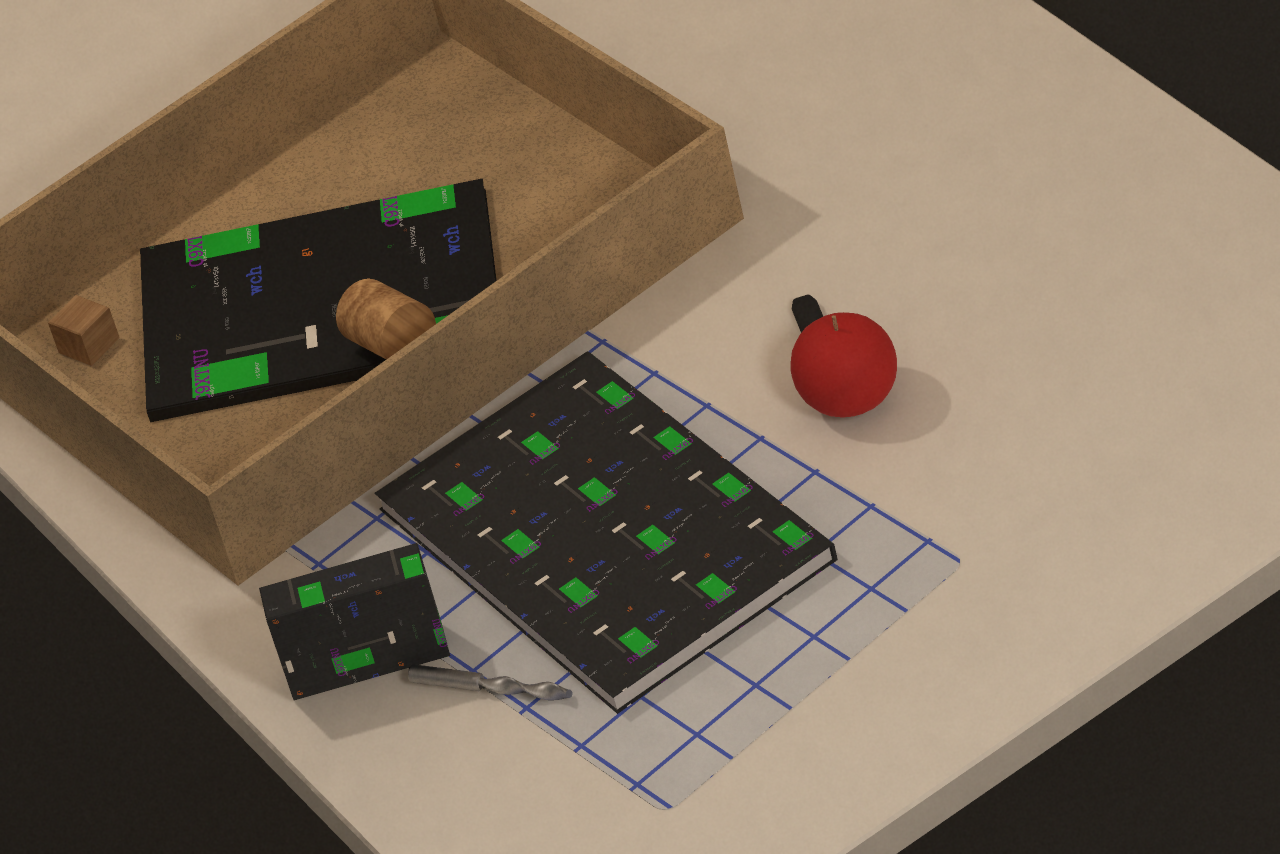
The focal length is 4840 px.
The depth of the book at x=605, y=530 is 2.78 meters.
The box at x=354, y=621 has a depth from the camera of 2.72 meters.
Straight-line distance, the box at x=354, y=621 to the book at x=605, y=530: 0.16 meters.
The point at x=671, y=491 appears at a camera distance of 2.79 meters.
